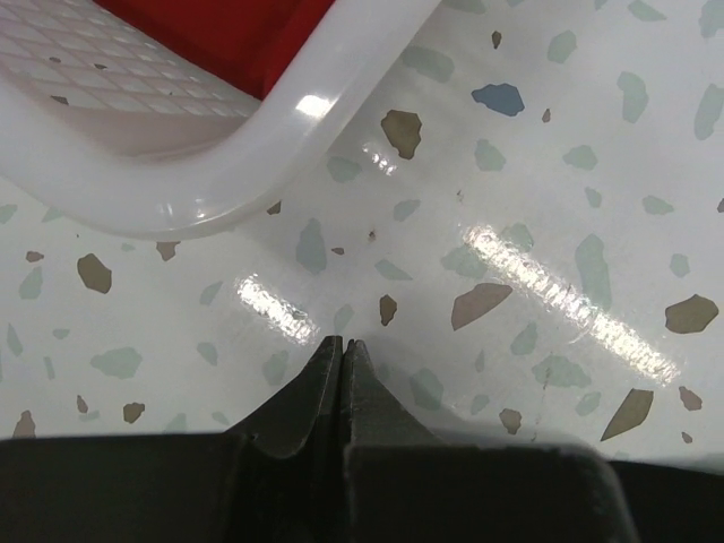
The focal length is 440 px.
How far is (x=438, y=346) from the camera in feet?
0.591

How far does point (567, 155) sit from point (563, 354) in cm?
7.8

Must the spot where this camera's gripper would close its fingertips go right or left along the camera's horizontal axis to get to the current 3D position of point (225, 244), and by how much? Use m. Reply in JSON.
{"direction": "left", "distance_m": 0.053}

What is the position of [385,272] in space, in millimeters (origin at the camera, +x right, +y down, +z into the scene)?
(6, -1, 180)

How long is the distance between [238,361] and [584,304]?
145 millimetres

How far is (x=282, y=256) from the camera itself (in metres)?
0.184

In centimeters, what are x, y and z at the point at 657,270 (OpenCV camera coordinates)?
(11.0, -0.2, 16.7)

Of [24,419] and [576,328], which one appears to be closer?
[576,328]

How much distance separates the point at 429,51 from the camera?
16.9 centimetres

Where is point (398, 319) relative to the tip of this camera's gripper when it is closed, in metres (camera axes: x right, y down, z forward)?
(0.020, -0.006, 0.033)

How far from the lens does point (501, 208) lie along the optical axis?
172 mm

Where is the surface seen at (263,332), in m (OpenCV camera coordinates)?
(-0.045, 0.024, 0.188)

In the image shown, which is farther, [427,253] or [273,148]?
[427,253]

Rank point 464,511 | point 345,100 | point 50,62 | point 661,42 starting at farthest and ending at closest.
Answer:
point 661,42, point 50,62, point 345,100, point 464,511

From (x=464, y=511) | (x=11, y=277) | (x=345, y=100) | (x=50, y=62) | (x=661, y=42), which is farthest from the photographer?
(x=11, y=277)

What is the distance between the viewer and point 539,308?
0.570 feet

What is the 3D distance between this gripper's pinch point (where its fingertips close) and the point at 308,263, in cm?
4.9

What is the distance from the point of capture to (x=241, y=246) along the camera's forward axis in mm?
186

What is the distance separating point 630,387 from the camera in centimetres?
17.3

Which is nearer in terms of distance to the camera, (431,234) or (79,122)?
(79,122)

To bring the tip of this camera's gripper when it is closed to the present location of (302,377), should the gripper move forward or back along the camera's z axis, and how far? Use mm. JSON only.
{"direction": "back", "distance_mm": 41}

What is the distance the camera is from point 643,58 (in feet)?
0.526

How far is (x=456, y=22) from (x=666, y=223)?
110 millimetres

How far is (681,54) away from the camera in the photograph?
15.9 centimetres

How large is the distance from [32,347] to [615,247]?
0.845 ft

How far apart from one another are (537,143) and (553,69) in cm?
2.7
